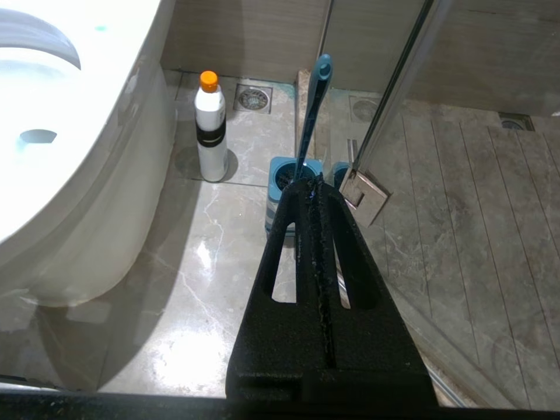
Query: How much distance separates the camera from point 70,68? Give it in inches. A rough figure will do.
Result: roughly 21 in
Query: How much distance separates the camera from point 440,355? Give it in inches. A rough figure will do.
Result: roughly 25 in
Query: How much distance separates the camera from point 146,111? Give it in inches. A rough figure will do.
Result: roughly 24 in
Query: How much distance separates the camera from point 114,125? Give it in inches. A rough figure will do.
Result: roughly 16 in
